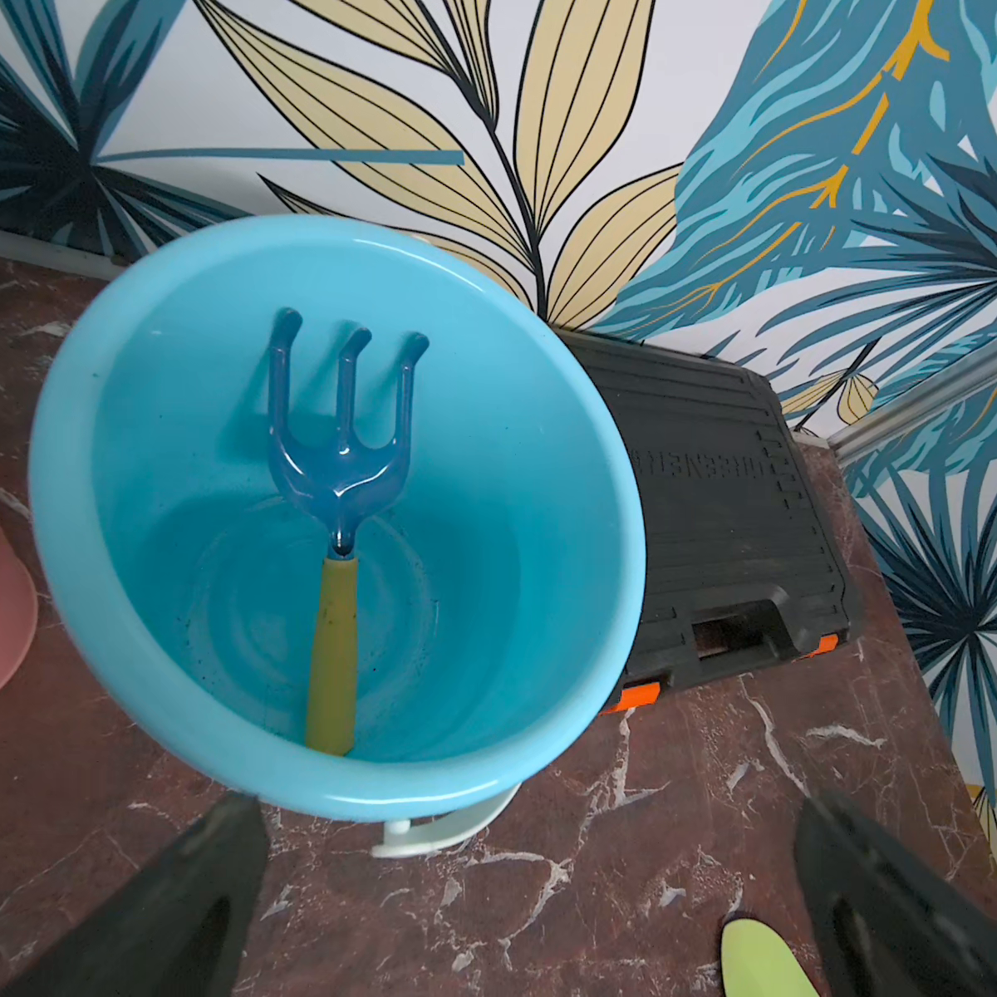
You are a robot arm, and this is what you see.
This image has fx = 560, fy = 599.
So in this shot, is the blue fork-rake right or left of the blue bucket at (512, 483)? left
With the gripper fingers opening to 30 cm, is the blue bucket at (512, 483) narrow enough to fit between them? yes
